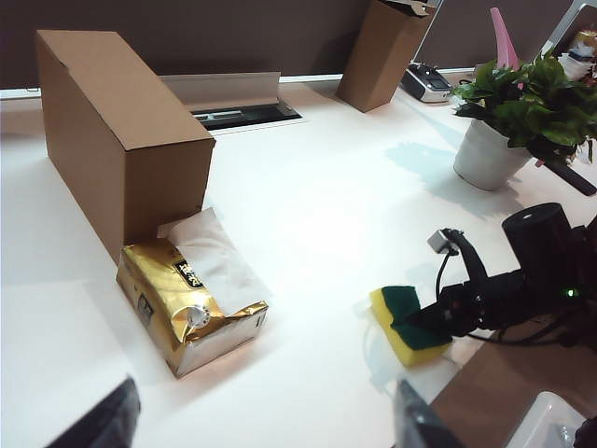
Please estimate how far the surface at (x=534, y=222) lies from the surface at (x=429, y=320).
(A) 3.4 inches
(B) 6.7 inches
B
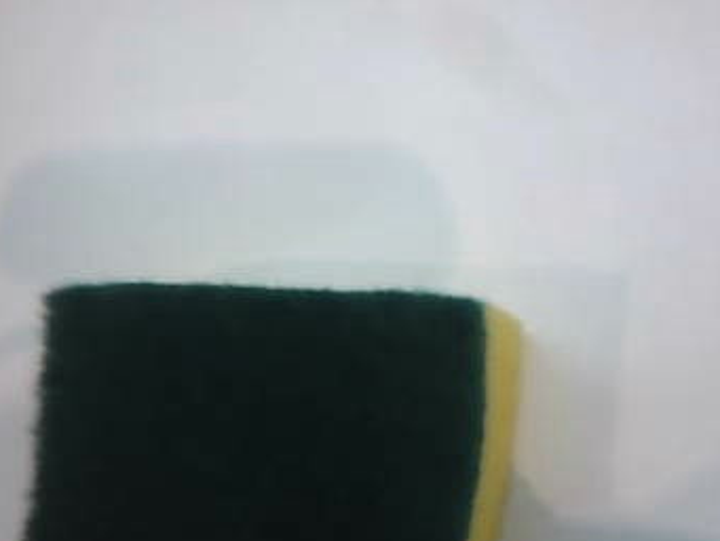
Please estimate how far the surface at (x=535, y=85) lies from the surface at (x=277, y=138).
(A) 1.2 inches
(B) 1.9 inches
B
